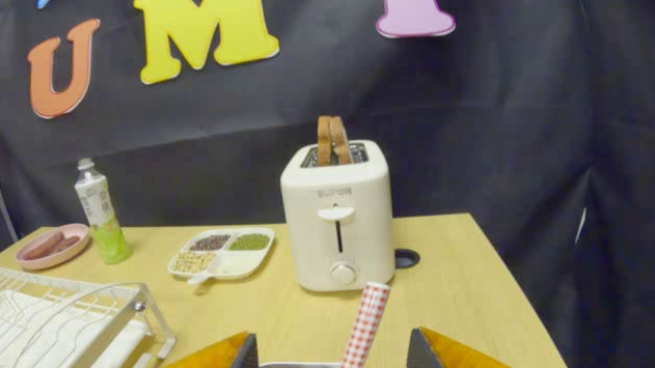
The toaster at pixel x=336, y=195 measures 0.11 m across.
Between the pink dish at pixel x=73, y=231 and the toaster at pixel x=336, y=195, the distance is 0.75 m.
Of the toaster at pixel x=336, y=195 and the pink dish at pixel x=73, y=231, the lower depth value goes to the toaster.
